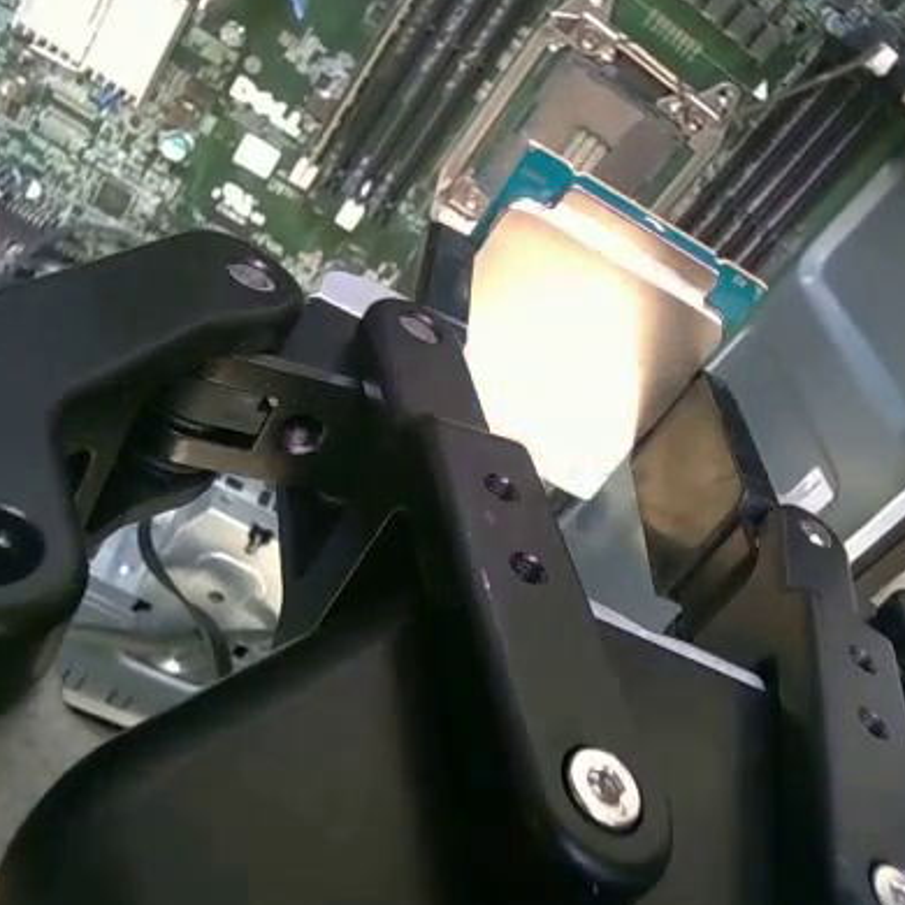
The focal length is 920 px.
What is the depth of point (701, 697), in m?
0.087
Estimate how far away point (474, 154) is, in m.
0.327
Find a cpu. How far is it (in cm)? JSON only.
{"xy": [581, 346], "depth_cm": 14.3}
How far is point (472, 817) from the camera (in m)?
0.064
